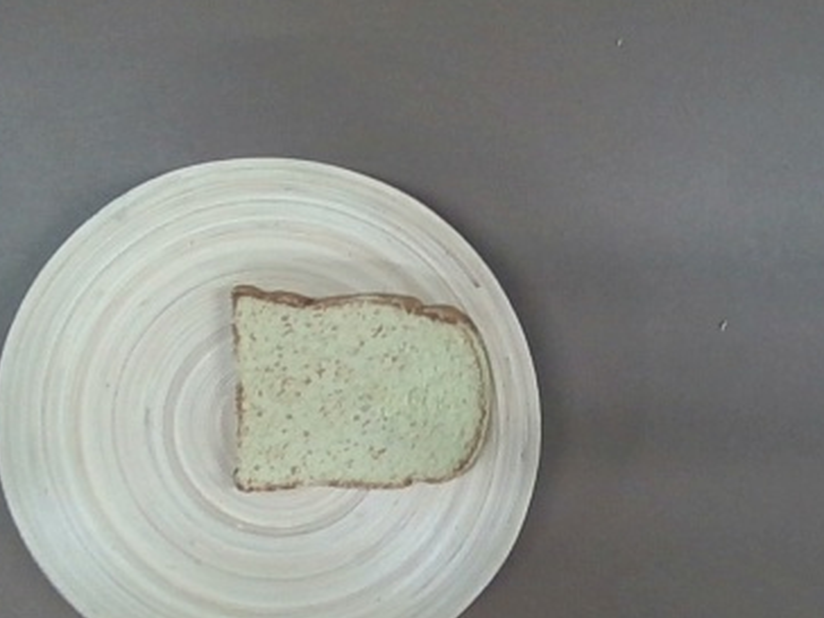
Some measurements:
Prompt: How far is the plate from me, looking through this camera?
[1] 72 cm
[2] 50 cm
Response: [2] 50 cm

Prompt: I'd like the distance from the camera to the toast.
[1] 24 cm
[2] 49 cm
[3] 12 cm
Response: [2] 49 cm

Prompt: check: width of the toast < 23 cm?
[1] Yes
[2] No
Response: [1] Yes

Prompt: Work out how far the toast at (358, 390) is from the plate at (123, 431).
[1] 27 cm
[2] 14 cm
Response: [2] 14 cm

